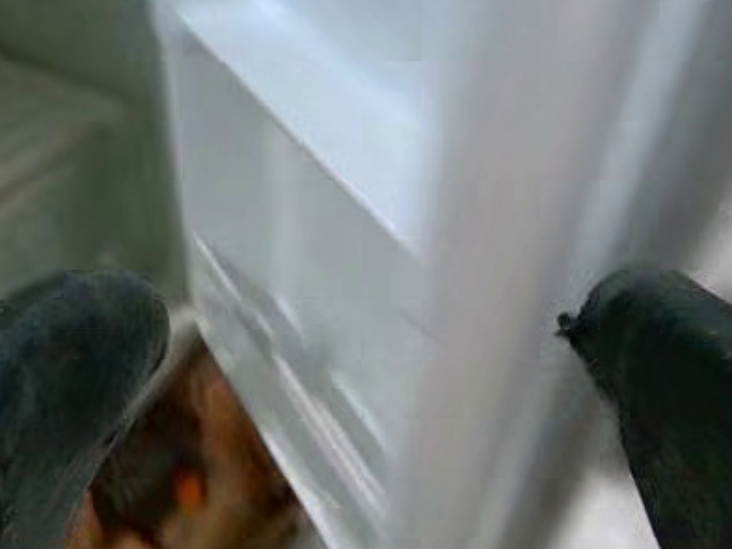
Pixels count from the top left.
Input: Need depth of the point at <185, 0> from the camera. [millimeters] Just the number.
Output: 486
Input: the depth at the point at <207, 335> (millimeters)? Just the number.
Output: 702
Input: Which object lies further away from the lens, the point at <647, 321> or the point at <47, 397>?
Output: point at <647, 321>
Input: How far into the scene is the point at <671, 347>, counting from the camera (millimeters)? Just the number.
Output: 86
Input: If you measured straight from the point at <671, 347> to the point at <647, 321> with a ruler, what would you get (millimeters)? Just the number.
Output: 7
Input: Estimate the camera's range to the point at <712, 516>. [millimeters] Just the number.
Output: 80
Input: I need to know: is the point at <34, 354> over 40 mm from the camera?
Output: Yep.
